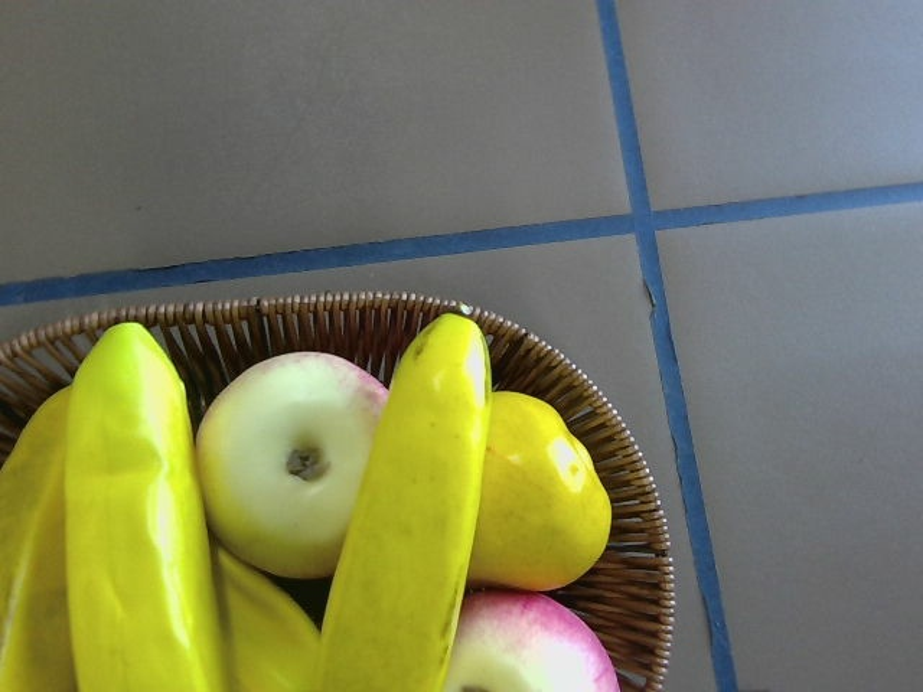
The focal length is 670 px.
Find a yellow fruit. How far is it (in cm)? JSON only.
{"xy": [540, 489], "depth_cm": 22.6}
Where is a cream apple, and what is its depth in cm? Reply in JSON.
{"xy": [289, 460], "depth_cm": 22.4}
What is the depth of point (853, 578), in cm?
32.5
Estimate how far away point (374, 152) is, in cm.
31.9
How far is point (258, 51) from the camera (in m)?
0.32
